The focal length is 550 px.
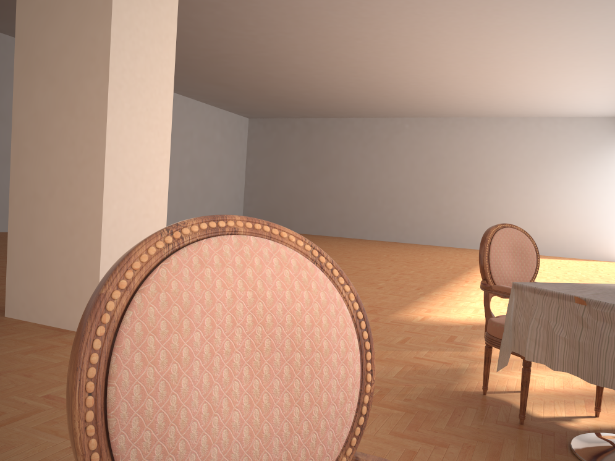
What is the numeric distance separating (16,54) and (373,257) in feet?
27.0

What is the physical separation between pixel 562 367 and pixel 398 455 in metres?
0.73

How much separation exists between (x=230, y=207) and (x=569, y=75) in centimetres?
1160

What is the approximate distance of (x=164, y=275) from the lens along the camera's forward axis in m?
0.60

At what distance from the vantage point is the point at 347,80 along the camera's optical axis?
1301 centimetres

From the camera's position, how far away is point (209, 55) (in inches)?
458

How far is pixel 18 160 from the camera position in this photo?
12.8ft

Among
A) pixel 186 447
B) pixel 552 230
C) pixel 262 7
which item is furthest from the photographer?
pixel 552 230

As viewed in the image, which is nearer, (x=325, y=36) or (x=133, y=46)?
(x=133, y=46)

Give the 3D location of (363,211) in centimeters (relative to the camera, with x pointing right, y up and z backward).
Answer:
(186, 62, -1819)

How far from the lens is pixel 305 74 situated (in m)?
12.7

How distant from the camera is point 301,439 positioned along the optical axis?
66cm

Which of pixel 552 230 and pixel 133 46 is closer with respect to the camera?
pixel 133 46

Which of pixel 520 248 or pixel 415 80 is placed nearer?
pixel 520 248

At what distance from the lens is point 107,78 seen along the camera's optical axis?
3.56 m

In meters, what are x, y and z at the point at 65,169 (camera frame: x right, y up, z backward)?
(-1.64, 0.42, -3.72)

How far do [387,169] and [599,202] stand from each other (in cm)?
622

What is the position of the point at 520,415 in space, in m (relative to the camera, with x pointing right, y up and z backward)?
(1.00, -0.86, -2.55)

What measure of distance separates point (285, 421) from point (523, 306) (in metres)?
1.96

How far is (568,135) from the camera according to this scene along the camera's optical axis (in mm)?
15679

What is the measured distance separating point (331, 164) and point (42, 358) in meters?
16.0

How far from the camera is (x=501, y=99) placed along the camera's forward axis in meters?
14.0

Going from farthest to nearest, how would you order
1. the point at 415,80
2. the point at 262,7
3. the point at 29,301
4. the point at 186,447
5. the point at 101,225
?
the point at 415,80 → the point at 262,7 → the point at 29,301 → the point at 101,225 → the point at 186,447
